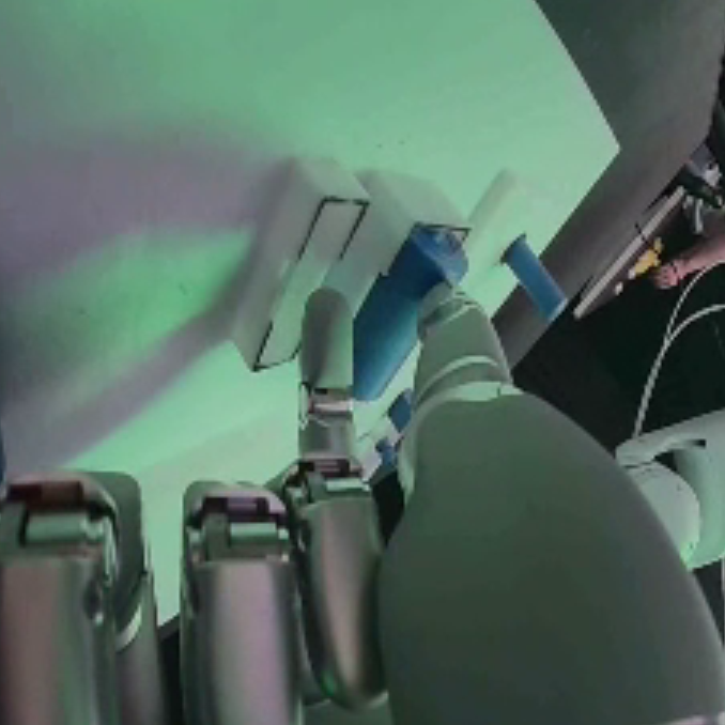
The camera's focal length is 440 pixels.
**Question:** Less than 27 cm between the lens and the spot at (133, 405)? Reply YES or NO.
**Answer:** YES

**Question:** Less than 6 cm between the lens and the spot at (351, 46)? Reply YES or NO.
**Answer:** NO

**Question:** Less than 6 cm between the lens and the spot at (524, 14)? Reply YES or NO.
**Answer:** NO

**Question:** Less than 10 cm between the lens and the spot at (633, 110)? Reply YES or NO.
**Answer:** NO

